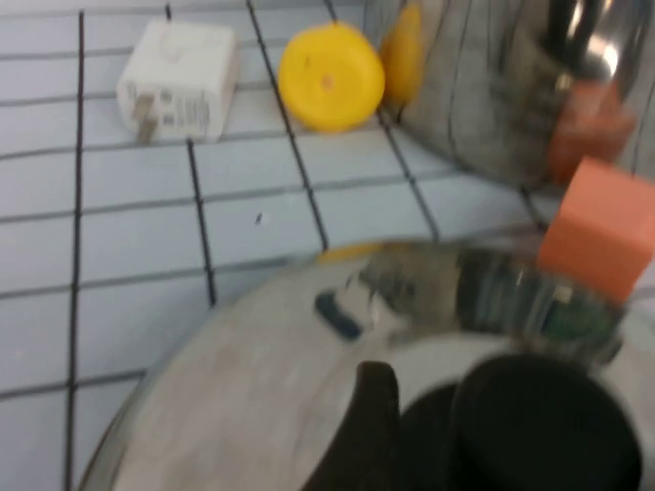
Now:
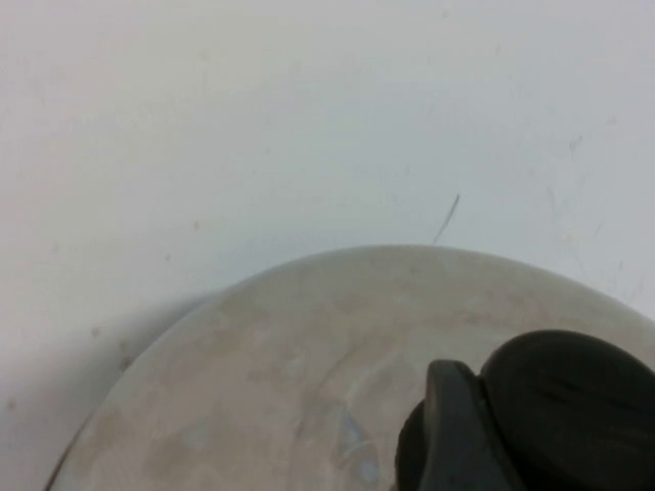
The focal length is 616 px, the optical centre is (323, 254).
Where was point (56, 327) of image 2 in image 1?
out of view
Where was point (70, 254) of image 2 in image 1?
out of view
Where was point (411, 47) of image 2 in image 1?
out of view
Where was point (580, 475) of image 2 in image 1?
on the gripper
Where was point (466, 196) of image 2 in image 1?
out of view
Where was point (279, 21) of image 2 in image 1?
out of view
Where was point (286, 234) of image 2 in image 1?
out of view
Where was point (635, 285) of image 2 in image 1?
out of view
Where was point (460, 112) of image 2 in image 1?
out of view
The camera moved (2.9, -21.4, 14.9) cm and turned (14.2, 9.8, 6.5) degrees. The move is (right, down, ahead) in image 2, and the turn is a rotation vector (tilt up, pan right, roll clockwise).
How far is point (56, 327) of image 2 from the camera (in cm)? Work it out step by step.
Same point in image 1: out of view, so can't triangulate
Estimated depth ≈ 20.9 cm
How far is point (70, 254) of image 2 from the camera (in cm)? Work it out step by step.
Same point in image 1: out of view, so can't triangulate
Estimated depth ≈ 19.9 cm
